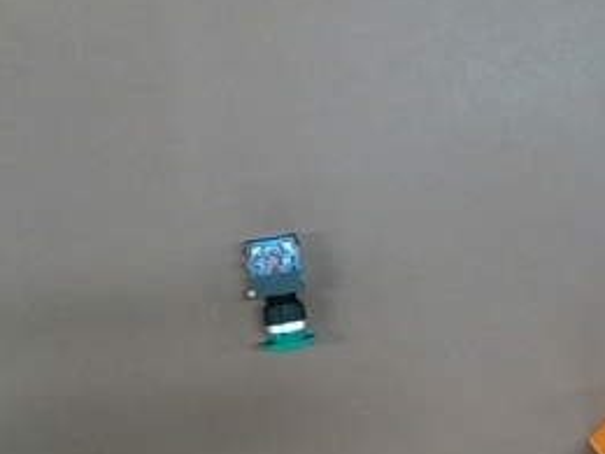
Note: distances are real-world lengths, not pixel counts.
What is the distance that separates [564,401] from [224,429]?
245 mm

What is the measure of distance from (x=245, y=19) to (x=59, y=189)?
0.577ft

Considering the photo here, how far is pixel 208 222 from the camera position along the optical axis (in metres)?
0.64

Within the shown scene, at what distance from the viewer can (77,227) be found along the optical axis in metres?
0.64

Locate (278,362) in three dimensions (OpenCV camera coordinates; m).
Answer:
(-0.017, 0.097, 0.644)

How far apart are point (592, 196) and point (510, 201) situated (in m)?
0.06

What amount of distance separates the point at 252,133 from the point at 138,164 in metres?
0.08

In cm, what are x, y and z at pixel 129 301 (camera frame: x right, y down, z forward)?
(-12.2, 5.3, 64.6)

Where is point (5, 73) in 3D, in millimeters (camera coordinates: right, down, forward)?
(-204, -106, 638)

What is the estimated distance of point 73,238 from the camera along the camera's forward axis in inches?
25.40

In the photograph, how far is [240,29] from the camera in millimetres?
625

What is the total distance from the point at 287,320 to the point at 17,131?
23.0cm

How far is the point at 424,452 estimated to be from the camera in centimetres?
64.3

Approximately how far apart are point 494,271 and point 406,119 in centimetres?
12.3

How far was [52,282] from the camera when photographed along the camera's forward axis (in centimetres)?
64.9

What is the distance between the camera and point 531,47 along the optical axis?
613 millimetres

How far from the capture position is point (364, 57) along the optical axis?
621mm

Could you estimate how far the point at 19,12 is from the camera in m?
0.63
